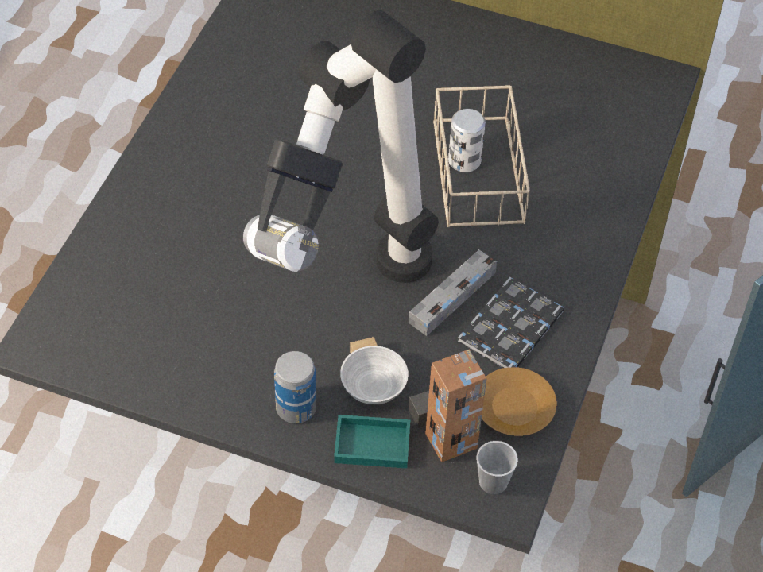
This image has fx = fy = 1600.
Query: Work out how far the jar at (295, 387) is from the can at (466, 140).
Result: 0.7 meters
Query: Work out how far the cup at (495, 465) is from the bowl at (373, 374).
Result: 0.3 meters
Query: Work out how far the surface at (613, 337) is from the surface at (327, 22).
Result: 1.1 meters
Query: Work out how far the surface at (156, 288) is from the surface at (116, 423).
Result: 0.9 meters
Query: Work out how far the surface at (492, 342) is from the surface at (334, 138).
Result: 0.6 meters
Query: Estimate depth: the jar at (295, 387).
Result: 2.7 meters
